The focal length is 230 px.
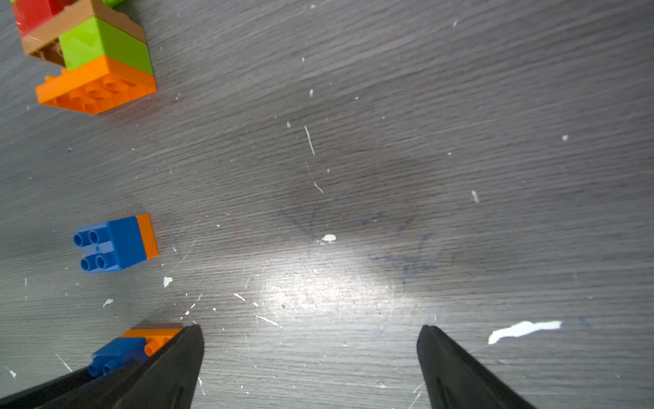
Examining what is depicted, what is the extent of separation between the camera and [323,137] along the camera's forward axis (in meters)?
0.132

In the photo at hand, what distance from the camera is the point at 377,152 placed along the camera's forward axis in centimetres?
12.5

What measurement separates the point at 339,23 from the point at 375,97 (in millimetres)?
41

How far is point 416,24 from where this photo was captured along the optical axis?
0.112 m

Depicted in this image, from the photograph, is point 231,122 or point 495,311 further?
point 231,122

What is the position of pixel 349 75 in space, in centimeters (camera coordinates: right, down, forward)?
(1.7, -6.5, 12.3)

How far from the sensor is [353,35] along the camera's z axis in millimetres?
120

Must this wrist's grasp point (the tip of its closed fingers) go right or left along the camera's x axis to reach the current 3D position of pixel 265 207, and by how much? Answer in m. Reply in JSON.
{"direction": "left", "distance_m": 0.034}

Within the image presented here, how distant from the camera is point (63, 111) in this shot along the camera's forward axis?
186mm

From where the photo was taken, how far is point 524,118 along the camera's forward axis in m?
0.105

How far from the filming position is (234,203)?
0.507ft

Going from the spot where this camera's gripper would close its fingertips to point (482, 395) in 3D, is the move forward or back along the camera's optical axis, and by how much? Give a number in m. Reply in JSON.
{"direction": "back", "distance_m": 0.033}

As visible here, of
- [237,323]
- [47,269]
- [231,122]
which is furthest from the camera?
[47,269]

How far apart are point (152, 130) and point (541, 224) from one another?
0.239m

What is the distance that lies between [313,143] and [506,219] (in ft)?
0.348

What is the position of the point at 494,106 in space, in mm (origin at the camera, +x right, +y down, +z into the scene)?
(84, -44, 108)

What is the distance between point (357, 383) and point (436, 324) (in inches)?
2.54

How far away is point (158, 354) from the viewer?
0.077 m

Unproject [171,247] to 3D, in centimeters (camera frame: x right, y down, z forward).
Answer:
(-11.1, 3.0, 17.5)

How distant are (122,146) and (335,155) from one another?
6.47 inches

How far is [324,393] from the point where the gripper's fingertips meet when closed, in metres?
0.093

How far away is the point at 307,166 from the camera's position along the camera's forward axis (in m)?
0.137

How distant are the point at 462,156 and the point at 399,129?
1.31 inches

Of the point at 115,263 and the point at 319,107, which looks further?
the point at 115,263

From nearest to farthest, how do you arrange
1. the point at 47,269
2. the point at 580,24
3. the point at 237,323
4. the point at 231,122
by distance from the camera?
the point at 580,24 → the point at 231,122 → the point at 237,323 → the point at 47,269

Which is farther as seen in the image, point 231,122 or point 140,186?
point 140,186

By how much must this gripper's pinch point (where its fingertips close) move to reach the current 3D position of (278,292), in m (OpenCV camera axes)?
(-0.027, 0.004, 0.060)
